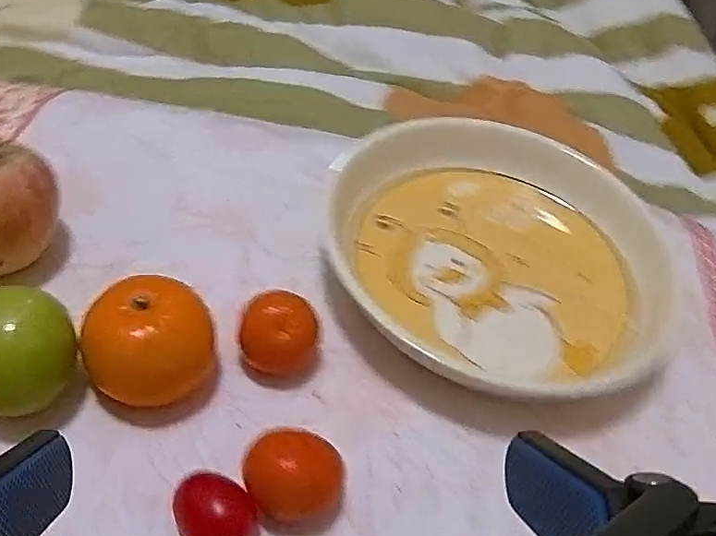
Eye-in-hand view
Prompt: If detections are sorted by top-left-origin y in ascending order, which comes first, the green apple or the small orange fruit at x=292, y=476?
Response: the green apple

Prompt: Which has fewer pixel columns between it and the image's left edge: the small orange fruit at x=292, y=476 or the green apple?
Response: the green apple

Prompt: After rotating the picture a whole turn, is the green apple on the left or right of the small orange fruit at x=292, y=476?
Response: left

Prompt: If this image were split down the middle into two tiles, which tile would lack the part of the cream dish at x=659, y=270, right or left?
Response: left

Prompt: Ranking the objects by how close they appear to the image's bottom edge, closest first, does the small orange fruit at x=292, y=476 rank above the green apple?
Response: yes

Prompt: If the cream dish at x=659, y=270 were slid sideways to the farther side edge of the photo, which edge would it reach, right or left?
Response: left

